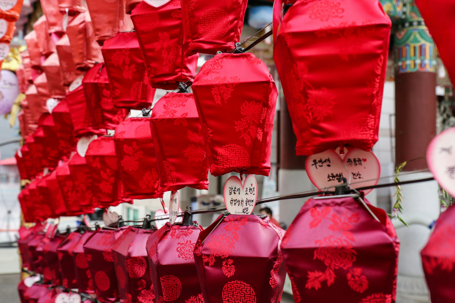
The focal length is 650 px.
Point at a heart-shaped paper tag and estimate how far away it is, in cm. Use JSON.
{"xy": [344, 167], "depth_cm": 121.9}
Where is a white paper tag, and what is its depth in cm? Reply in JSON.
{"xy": [240, 195], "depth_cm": 146.5}
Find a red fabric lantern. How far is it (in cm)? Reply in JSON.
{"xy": [237, 117], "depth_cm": 141.1}
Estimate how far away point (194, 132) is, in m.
1.66
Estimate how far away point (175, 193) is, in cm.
173.7
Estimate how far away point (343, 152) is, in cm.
122.3
